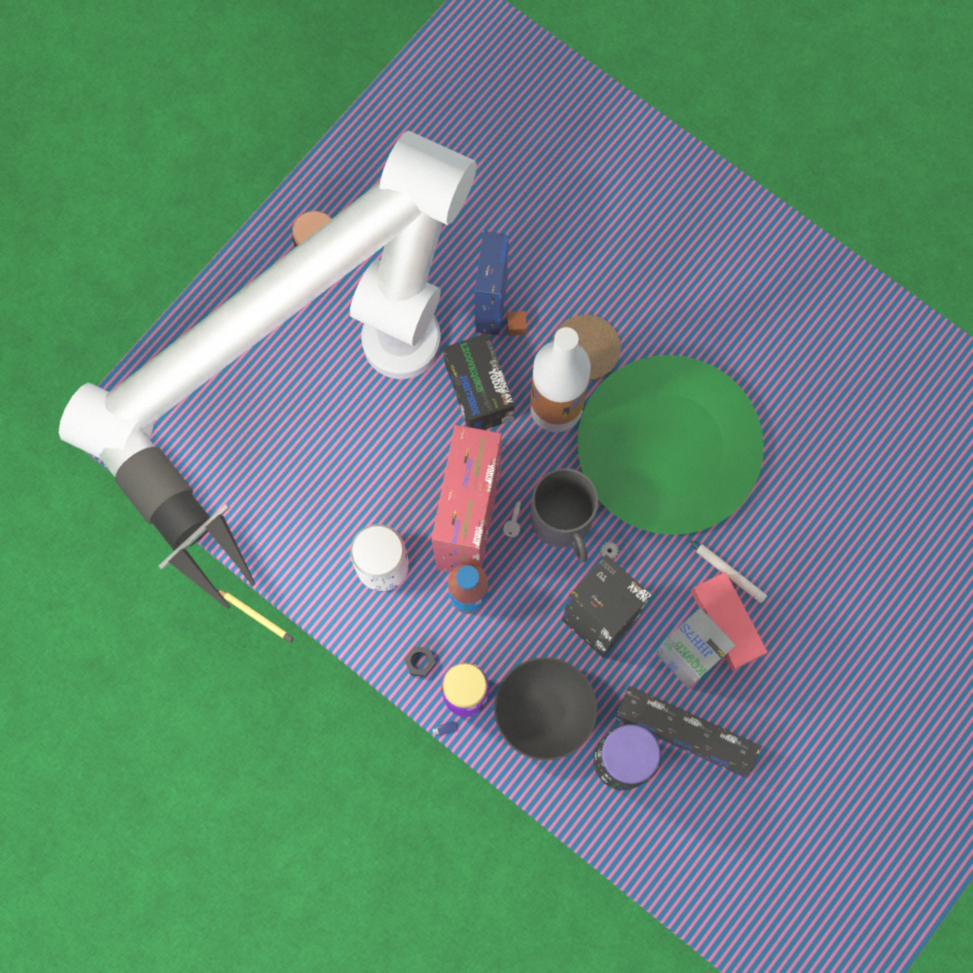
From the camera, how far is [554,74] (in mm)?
2382

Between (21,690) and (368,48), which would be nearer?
(21,690)

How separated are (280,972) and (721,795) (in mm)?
1191

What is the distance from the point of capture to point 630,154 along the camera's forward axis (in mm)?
2351

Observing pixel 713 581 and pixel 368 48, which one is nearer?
pixel 713 581

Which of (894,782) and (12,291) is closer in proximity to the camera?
(894,782)

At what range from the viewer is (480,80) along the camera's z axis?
93.71 inches

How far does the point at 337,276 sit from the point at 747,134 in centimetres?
161.7

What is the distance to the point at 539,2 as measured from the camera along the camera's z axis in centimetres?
342.6

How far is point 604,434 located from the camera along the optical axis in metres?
2.24

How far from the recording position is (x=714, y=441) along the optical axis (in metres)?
2.24

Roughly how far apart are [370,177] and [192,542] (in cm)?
64.2

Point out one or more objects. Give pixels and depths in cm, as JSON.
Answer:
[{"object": "key", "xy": [513, 523], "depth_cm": 221.2}, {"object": "cube", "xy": [517, 323], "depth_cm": 225.9}]

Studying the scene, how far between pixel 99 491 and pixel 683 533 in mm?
1440

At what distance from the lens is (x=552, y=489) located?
7.293 feet

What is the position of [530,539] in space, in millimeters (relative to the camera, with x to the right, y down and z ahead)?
(63, 75, 2210)

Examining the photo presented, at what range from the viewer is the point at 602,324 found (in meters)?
2.28

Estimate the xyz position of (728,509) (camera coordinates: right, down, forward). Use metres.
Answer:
(0.343, 0.032, 2.205)
